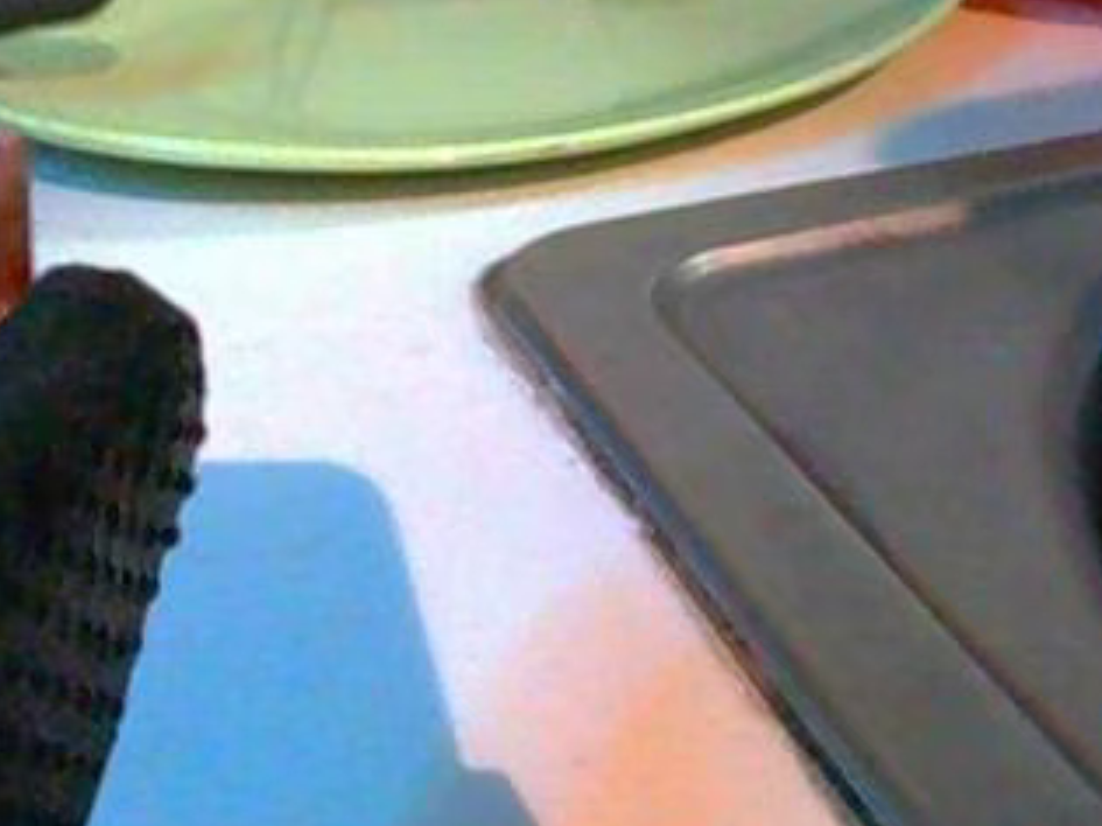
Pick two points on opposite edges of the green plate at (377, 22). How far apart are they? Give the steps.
Actual size ~ 19.5 cm
Opposite edges: (78, 22), (932, 22)
Size in the image = 932 - 78 = 854 px
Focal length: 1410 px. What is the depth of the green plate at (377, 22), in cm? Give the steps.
Distance = focal length * actual size / size in the image = 1410 * 19.5 / 854 = 32.2 cm
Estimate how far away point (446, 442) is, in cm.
18.5
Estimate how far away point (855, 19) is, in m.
0.314
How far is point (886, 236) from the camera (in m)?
0.226
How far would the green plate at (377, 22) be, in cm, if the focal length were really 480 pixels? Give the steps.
Distance = focal length * actual size / size in the image = 480 * 19.5 / 854 = 11.0 cm
